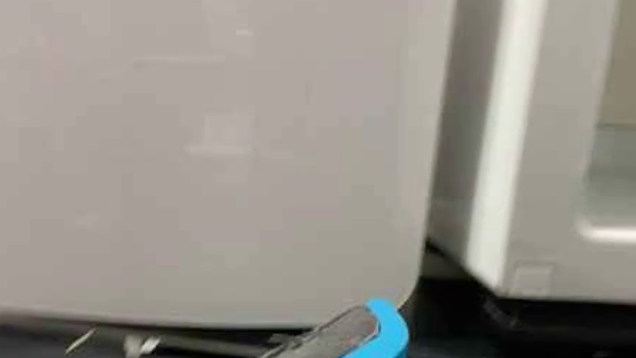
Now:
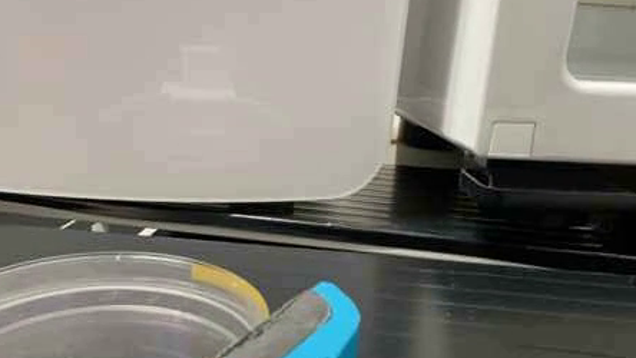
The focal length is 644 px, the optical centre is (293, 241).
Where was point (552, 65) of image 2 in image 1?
[569, 215]
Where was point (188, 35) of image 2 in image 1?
[241, 183]
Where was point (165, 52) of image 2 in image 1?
[220, 197]
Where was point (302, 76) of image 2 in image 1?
[342, 219]
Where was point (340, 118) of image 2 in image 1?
[375, 255]
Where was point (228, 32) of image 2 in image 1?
[277, 181]
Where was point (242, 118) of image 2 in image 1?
[287, 253]
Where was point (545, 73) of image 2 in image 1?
[561, 223]
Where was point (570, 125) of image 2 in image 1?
[586, 268]
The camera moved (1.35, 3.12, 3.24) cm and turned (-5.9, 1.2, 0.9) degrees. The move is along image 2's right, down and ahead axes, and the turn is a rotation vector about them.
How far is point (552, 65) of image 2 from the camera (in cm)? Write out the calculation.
In image 1: (569, 215)
Lens distortion: small
With the camera's turn undone = (569, 215) rotated by (5.9, -1.2, -0.9) degrees = (555, 144)
Parallax in y = 144 − 65 = 79 px
Pixels from centre = 144 − 241 = -97 px
Depth = (focal length × move down − pixels from centre × move ahead) ÷ parallax = (644 × 3.12 − (-97) × 3.24) ÷ 79 = (2009.28 − (-314.28)) ÷ 79 = 2323.56 ÷ 79 = 29.4 cm
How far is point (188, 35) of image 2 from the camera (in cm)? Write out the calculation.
In image 1: (241, 183)
Lens distortion: small
With the camera's turn undone = (241, 183) rotated by (5.9, -1.2, -0.9) degrees = (225, 116)
Parallax in y = 116 − 35 = 81 px
Pixels from centre = 116 − 241 = -125 px
Depth = (focal length × move down − pixels from centre × move ahead) ÷ parallax = (644 × 3.12 − (-125) × 3.24) ÷ 81 = (2009.28 − (-405)) ÷ 81 = 2414.28 ÷ 81 = 29.8 cm
